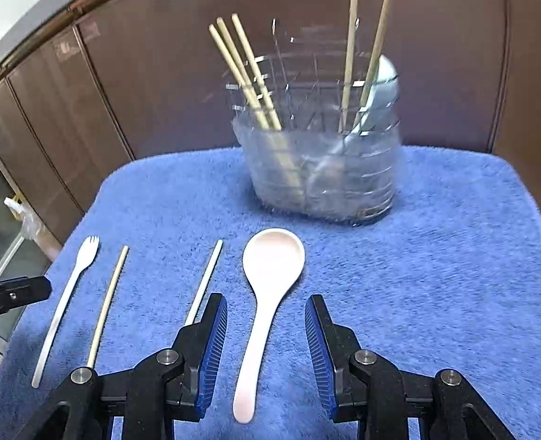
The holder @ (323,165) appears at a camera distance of 22.7 centimeters.
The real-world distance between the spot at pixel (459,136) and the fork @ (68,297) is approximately 51.1 centimeters.
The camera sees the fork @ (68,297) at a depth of 24.9 centimeters.
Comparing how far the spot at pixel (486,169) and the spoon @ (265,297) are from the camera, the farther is the spot at pixel (486,169).
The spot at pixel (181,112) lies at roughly 37.6 centimeters from the camera.
